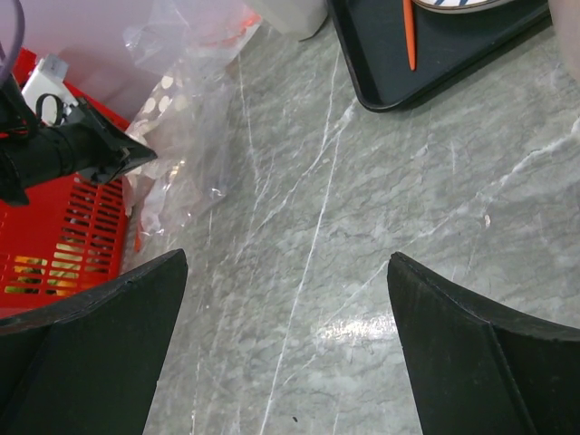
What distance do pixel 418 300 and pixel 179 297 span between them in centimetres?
9.1

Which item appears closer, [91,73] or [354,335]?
[354,335]

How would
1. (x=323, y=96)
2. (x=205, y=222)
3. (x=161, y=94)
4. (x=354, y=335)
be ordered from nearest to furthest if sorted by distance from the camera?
(x=354, y=335) < (x=323, y=96) < (x=205, y=222) < (x=161, y=94)

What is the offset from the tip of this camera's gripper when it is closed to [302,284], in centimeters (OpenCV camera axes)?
(1.1, 4.9, 20.3)

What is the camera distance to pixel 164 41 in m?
0.631

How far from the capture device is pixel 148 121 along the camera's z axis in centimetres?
67.8

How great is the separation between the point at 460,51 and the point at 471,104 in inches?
2.19

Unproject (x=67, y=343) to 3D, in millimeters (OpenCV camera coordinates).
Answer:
(-49, 27, 75)

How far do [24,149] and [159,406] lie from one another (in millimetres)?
339

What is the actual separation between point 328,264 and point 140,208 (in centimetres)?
45.9

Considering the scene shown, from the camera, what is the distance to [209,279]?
1.498 feet

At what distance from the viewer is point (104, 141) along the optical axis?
43.3 centimetres

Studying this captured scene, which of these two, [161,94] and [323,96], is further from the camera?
[161,94]

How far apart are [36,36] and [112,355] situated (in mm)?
737

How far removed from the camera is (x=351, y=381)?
0.288 m

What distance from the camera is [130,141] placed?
500 millimetres

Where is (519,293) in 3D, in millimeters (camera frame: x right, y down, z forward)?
(145, 50, 229)

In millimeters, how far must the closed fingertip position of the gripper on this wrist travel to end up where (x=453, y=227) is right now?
174

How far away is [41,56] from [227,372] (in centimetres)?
65.1

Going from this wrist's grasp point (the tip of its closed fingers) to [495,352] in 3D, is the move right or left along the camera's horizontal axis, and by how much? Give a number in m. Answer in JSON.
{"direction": "right", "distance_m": 0.043}

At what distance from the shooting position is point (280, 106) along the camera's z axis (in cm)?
46.6

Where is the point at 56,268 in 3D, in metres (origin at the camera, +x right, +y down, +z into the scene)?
(-0.381, 0.084, 0.559)

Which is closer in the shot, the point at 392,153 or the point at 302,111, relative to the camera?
the point at 392,153

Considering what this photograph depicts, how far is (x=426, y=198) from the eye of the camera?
29.2 centimetres

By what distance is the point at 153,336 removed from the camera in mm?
117

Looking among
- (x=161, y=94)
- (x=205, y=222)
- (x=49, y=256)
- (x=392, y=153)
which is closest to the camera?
(x=392, y=153)

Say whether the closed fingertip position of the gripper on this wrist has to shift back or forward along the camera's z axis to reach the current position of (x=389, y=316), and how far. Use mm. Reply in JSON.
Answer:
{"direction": "forward", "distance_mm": 134}
